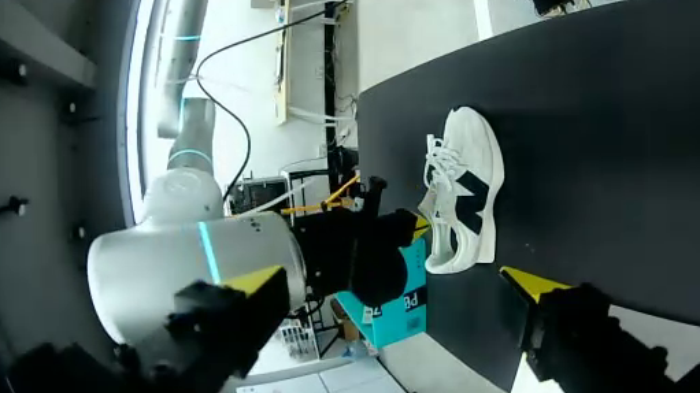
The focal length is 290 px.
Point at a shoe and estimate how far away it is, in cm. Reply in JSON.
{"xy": [462, 160], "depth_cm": 45.5}
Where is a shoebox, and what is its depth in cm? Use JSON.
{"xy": [402, 318], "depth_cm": 66.5}
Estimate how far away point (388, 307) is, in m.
0.64
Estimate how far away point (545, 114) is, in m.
0.37
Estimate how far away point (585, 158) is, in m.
0.32
